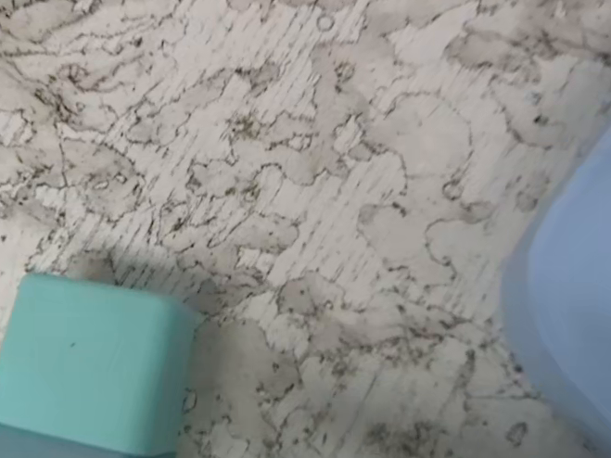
Query: Distance of the spot at pixel (x=135, y=79) from the lens?
Result: 7.2 inches
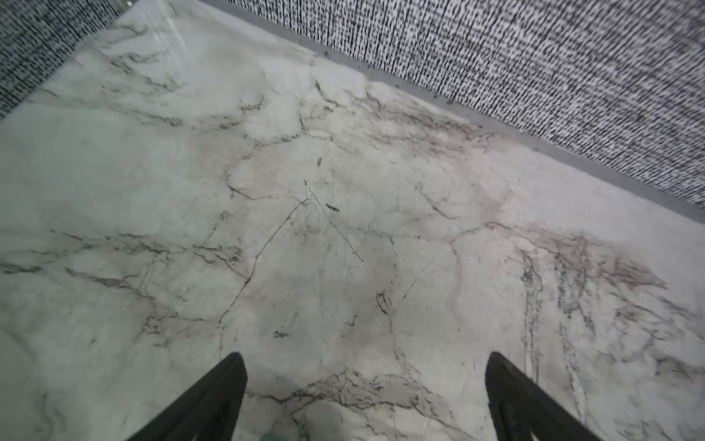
Query: Distance of the spot at pixel (x=196, y=88) from the lens?
Result: 6.3 inches
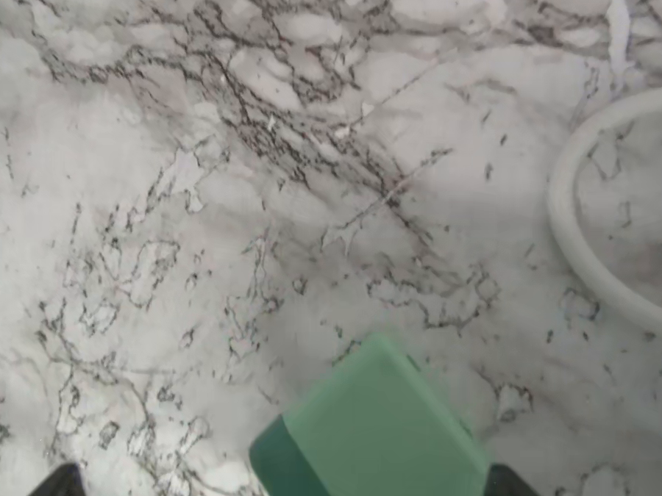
Query: Distance of the spot at pixel (x=194, y=41) from the lens?
Result: 6.6 inches
